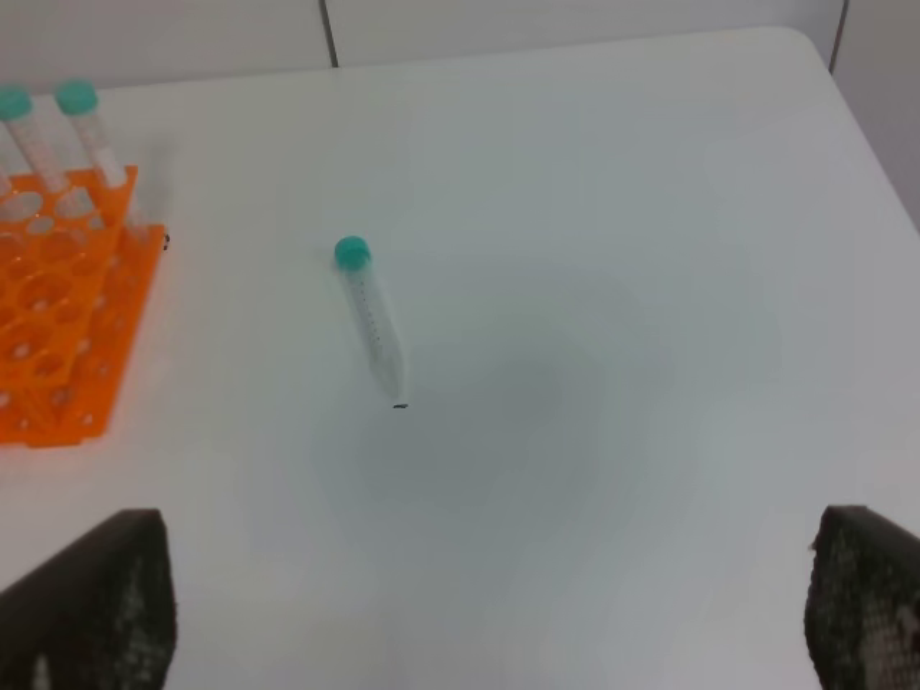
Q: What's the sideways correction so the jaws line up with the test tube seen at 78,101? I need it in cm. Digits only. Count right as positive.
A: -20.6
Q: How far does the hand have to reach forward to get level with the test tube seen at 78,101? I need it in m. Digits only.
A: 0.387
